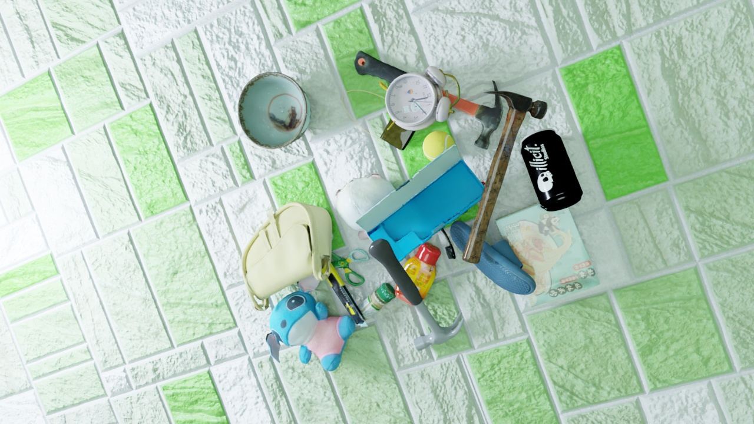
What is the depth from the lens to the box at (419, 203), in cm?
105.0
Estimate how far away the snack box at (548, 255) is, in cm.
109.4
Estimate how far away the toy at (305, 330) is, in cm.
121.5
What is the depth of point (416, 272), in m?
1.138
